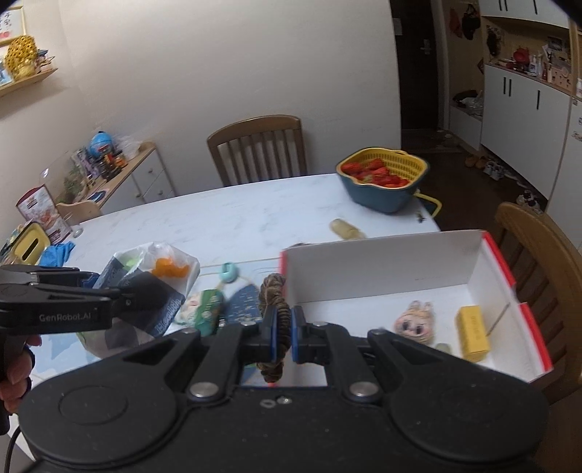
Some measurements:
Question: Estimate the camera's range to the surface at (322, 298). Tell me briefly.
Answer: In camera coordinates, the surface at (322, 298) has a depth of 15.5 inches.

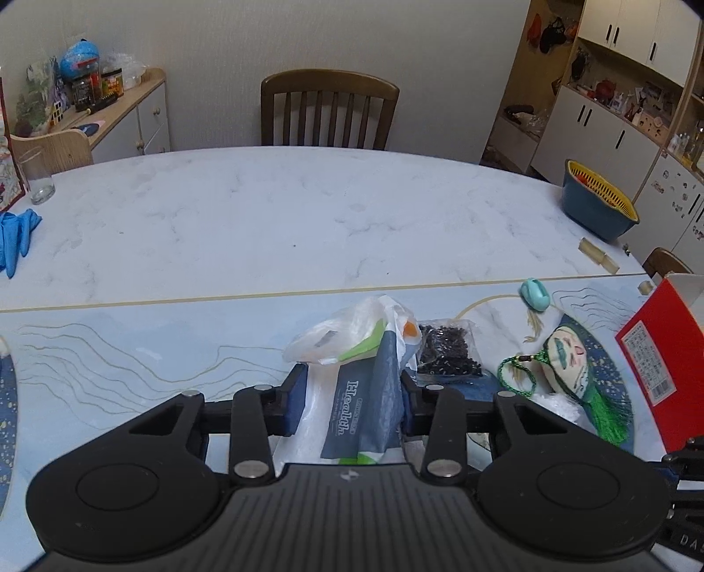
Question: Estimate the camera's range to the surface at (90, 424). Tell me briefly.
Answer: In camera coordinates, the surface at (90, 424) has a depth of 6.8 inches.

